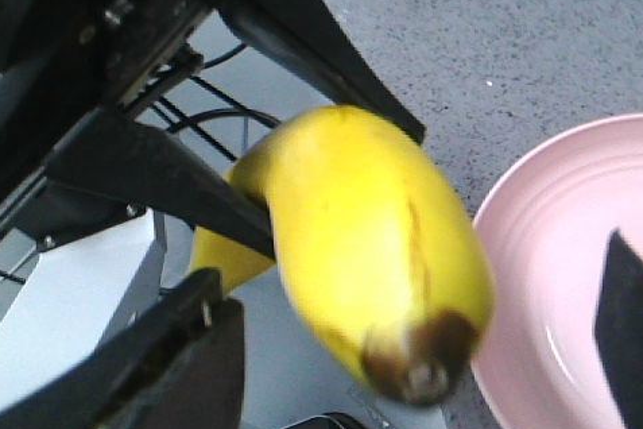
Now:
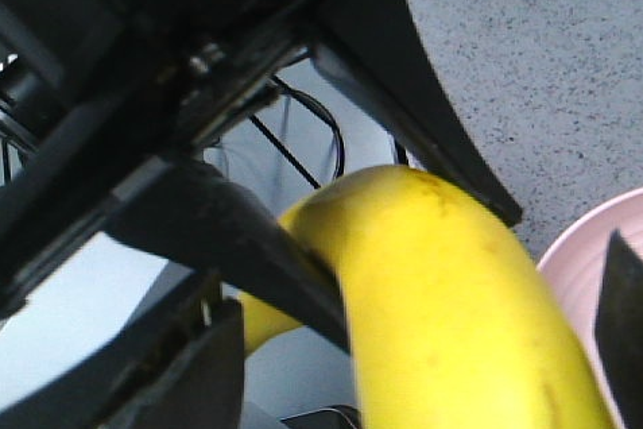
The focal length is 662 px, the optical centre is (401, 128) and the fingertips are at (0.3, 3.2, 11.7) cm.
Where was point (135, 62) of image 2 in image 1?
[55, 19]
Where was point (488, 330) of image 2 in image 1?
[367, 176]
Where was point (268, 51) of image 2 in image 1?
[180, 11]
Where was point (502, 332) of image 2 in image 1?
[378, 176]
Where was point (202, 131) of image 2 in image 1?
[130, 90]
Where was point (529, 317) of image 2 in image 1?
[401, 168]
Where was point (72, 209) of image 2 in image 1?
[19, 169]
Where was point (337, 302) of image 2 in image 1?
[266, 220]
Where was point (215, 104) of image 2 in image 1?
[138, 66]
